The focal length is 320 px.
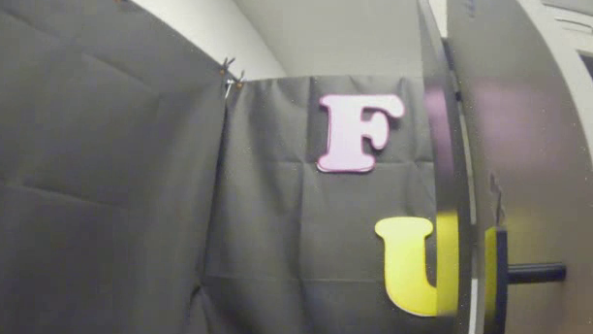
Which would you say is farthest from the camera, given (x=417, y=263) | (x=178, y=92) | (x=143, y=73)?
(x=178, y=92)

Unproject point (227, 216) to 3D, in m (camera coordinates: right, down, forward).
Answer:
(-0.210, 0.160, 0.906)

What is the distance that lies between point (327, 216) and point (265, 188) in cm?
21.0

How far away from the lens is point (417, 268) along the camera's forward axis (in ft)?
2.276

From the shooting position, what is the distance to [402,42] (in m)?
2.110

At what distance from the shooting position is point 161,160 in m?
0.815

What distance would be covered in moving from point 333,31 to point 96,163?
2.014 metres

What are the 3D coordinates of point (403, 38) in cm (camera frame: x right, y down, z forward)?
(74.9, -113.9, 206.5)

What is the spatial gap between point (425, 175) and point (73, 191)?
2.981ft

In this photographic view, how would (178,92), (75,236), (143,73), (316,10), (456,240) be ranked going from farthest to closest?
(316,10) → (178,92) → (143,73) → (75,236) → (456,240)

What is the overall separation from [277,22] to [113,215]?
199.5cm

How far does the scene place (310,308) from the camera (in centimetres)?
73.2

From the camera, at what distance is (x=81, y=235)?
0.540m

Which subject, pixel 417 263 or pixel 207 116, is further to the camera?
pixel 207 116

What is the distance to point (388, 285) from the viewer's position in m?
0.691

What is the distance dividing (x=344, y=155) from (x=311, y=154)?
0.102 m

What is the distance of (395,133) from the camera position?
943mm

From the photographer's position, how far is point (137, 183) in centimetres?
72.3

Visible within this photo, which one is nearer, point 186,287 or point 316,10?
point 186,287

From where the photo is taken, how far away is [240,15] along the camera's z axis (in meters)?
1.875

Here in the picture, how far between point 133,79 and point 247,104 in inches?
17.65

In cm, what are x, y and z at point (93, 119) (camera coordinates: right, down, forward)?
(-49.2, -15.8, 63.5)

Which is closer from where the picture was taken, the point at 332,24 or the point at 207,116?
the point at 207,116
